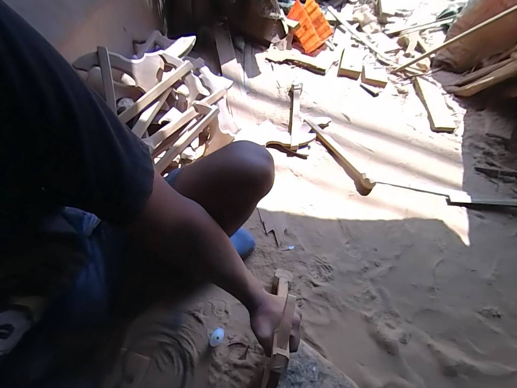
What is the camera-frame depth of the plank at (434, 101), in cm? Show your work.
Edges: (420, 77), (443, 132)
Actual size across the line of sight ≈ 27.5 cm
Size in pixels = √((443 - 420)² + (132 - 77)²) = 60 px
Focal length ≈ 250 px
Distance = focal length × actual size / size in pixels = 250 × 27.5 / 60 = 114.6 cm
